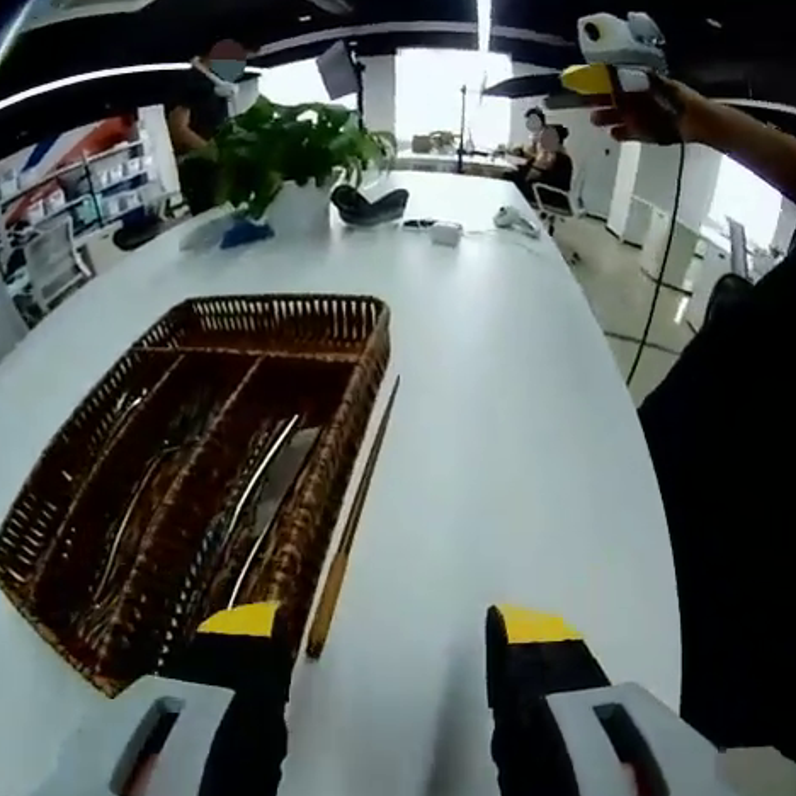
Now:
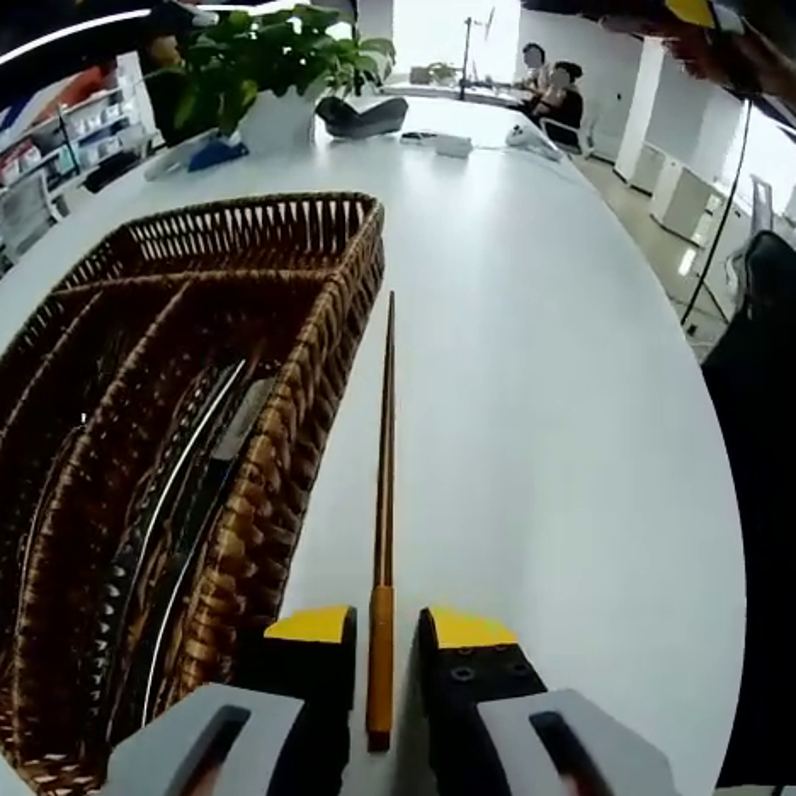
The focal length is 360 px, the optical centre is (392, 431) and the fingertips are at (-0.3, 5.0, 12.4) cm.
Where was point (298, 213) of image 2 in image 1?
[328, 308]
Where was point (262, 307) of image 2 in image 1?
[307, 376]
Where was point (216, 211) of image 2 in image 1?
[266, 301]
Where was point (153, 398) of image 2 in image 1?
[232, 433]
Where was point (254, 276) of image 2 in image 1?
[307, 357]
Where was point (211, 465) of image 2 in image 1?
[276, 479]
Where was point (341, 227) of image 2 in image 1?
[359, 320]
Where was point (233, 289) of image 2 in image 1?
[292, 365]
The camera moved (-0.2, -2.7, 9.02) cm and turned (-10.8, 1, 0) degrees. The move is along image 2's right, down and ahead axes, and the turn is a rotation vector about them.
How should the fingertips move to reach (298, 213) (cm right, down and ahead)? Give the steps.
Match in image 1: (328, 308)
Lens distortion: too large to triangulate
Depth ≈ 20.8 cm
Right of the camera ≈ -6.5 cm
Down from the camera ≈ -15.0 cm
From the fingertips = (right, down, depth) - fingertips = (-6.5, -15.0, 20.8) - (-0.3, 5.0, 12.4) = (-6.2, -20.0, 8.4) cm
Would closing now pinch that exact spot? no
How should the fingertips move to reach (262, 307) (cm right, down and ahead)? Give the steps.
Match in image 1: (307, 376)
Lens distortion: too large to triangulate
Depth ≈ 16.0 cm
Right of the camera ≈ -6.4 cm
Down from the camera ≈ -6.1 cm
From the fingertips = (right, down, depth) - fingertips = (-6.4, -6.1, 16.0) - (-0.3, 5.0, 12.4) = (-6.1, -11.1, 3.6) cm
Would closing now pinch that exact spot? no
